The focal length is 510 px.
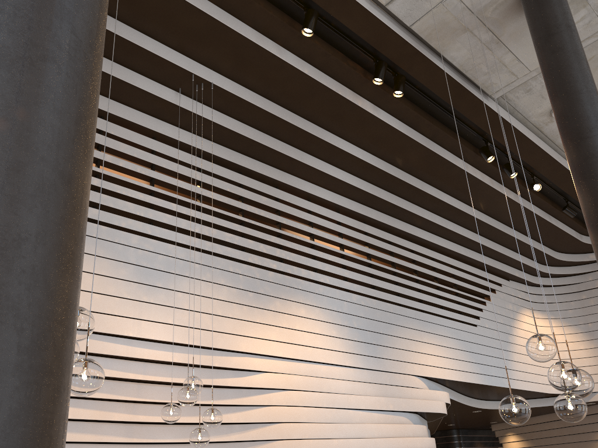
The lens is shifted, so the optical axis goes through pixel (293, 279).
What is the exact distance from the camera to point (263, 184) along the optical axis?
6.69 metres

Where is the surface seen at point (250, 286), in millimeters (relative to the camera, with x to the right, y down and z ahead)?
(-489, 81, 5889)

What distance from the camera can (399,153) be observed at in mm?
7266

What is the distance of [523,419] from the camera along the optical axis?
2847 mm

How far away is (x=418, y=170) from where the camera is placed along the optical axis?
770 centimetres

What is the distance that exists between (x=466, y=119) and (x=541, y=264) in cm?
536

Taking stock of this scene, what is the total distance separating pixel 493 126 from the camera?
23.3 feet

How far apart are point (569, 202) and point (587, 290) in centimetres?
269

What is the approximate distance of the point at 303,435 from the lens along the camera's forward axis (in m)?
5.72

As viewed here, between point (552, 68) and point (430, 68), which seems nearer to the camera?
point (552, 68)

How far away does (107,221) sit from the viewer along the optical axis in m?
4.92

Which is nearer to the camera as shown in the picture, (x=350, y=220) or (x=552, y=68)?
(x=552, y=68)

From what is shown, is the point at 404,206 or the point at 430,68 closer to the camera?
the point at 430,68

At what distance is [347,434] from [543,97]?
16.8ft

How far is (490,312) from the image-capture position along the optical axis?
9.78m

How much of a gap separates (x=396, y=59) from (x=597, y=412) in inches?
375

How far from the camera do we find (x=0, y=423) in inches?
27.9

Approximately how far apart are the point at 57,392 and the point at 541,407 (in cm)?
1219

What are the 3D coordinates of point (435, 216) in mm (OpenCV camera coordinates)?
(2395, -1065, 8627)

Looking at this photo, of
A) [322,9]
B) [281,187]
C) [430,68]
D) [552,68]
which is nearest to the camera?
[552,68]

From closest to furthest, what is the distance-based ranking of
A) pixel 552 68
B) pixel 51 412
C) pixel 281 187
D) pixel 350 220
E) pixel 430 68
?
1. pixel 51 412
2. pixel 552 68
3. pixel 430 68
4. pixel 281 187
5. pixel 350 220

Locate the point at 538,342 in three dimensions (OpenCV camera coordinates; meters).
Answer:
(1.43, 0.36, 3.00)

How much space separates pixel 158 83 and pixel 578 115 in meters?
4.07
